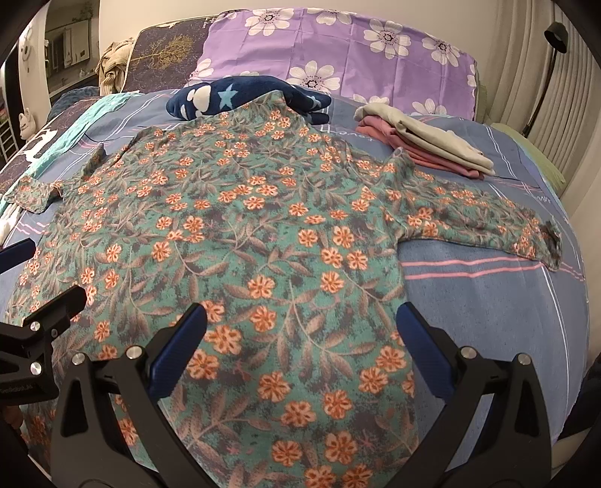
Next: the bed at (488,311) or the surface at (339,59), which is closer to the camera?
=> the bed at (488,311)
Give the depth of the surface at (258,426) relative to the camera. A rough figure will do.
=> 9 centimetres
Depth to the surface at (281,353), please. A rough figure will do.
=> 13 centimetres
